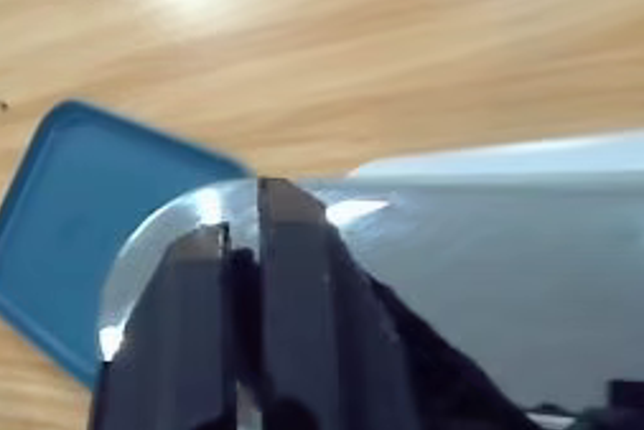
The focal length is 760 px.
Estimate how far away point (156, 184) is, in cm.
49.8
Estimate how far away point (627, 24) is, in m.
0.344
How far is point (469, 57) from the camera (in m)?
0.388
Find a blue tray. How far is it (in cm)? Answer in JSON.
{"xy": [100, 171], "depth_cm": 53.7}
